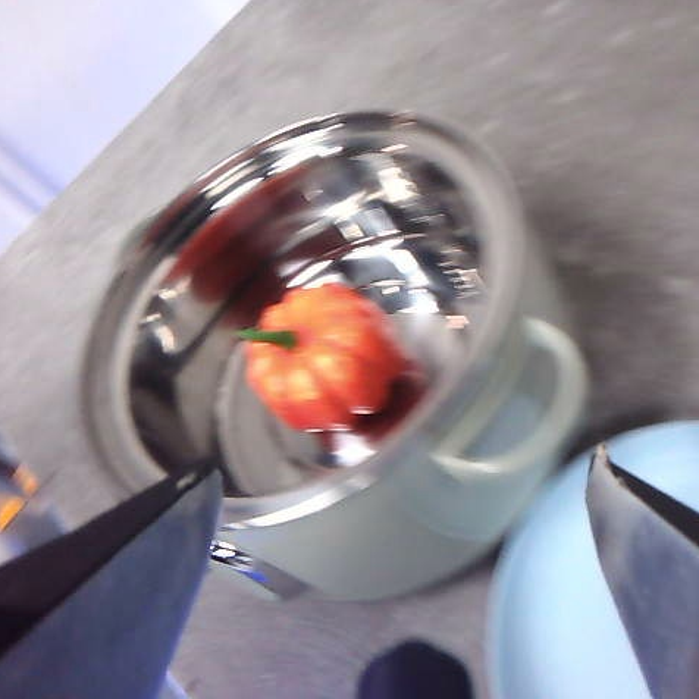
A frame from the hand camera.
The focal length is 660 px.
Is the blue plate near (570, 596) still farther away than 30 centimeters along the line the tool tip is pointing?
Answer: no
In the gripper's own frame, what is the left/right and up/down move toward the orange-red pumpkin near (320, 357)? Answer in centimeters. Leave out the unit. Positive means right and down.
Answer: (-4.2, 5.5)
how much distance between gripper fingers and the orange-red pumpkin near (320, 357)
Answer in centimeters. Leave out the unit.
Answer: 20.7
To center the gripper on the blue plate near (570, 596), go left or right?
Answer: right
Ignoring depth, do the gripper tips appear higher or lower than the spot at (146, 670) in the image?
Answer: higher
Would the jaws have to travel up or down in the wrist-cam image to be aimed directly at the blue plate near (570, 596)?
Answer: down
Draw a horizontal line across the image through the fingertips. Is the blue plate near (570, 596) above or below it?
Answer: below
